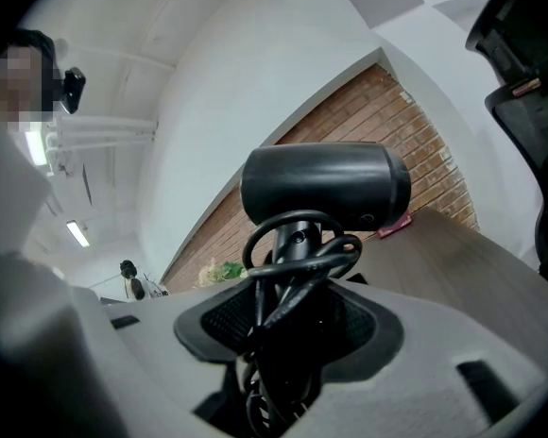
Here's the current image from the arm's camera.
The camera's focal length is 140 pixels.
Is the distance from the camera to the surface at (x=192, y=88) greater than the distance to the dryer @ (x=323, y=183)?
Yes

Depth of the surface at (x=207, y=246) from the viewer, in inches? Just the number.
54.9

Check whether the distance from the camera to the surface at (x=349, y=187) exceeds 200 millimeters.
No

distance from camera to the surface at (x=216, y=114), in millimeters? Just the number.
739

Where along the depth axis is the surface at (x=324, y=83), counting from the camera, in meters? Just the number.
0.413

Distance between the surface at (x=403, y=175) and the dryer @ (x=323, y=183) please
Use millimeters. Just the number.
64

